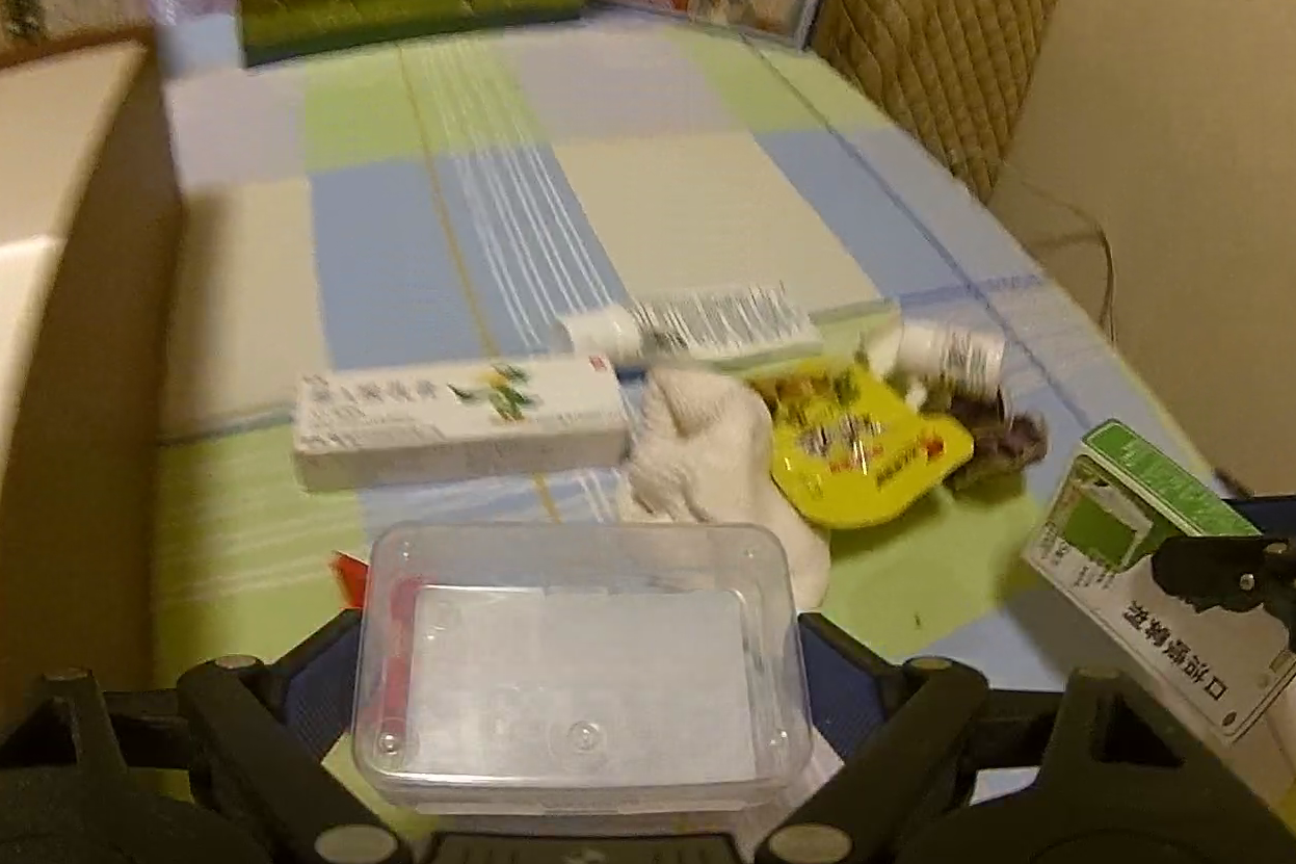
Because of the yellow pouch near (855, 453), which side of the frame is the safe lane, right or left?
Left

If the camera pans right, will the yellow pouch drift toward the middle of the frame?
Yes

